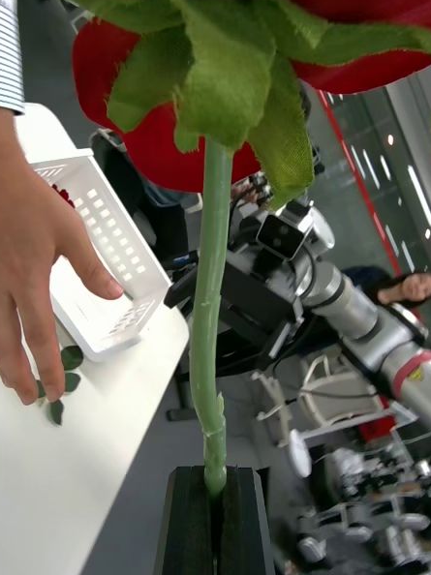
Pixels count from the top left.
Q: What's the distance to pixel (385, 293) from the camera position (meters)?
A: 2.081 meters
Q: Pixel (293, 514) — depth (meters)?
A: 3.071 meters
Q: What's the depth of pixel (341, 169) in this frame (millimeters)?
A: 5591 millimeters
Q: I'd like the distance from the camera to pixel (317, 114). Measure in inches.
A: 211.5 inches
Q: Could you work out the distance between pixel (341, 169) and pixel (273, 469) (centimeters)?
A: 431.3 centimeters
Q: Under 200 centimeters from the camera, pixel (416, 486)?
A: no
